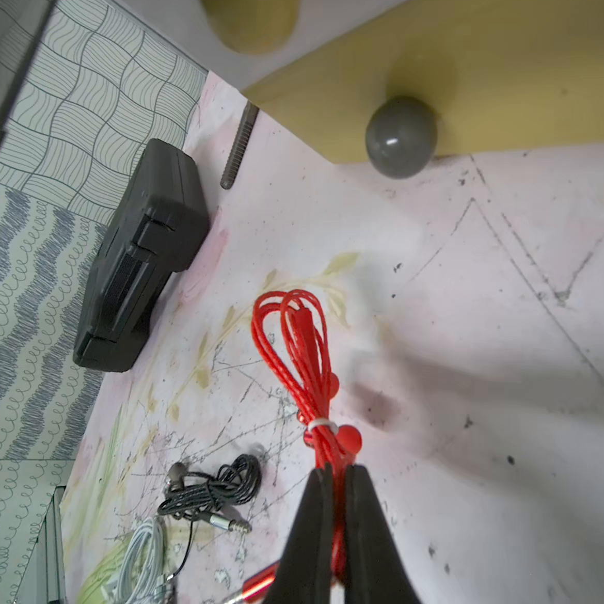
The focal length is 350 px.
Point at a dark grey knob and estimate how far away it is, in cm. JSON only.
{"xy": [402, 138], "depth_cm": 13.1}
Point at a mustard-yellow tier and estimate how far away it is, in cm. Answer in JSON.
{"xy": [594, 64], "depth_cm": 9.1}
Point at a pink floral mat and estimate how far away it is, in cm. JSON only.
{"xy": [594, 360], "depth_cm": 10.4}
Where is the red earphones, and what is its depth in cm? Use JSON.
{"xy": [303, 349], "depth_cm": 12.5}
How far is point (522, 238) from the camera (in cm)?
12.9
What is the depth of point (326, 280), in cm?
20.8
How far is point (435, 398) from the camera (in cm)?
13.7
